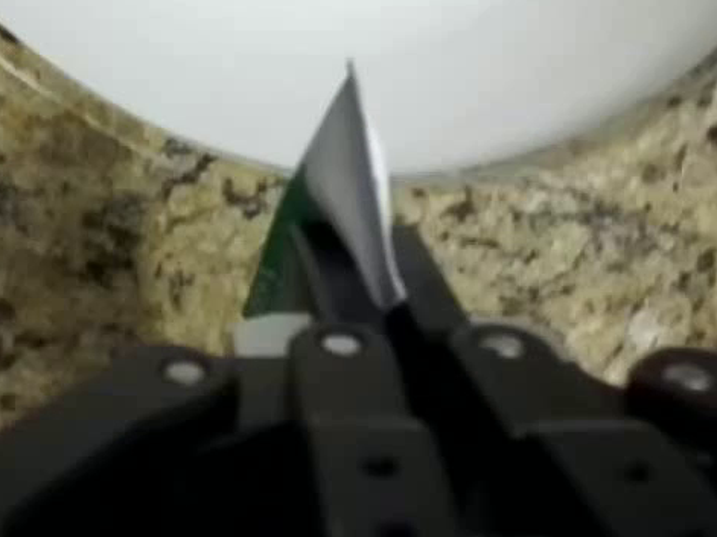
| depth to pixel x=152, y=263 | 265 millimetres |
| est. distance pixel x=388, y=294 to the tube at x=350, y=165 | 23 millimetres |
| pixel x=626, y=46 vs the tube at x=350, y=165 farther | pixel x=626, y=46 |
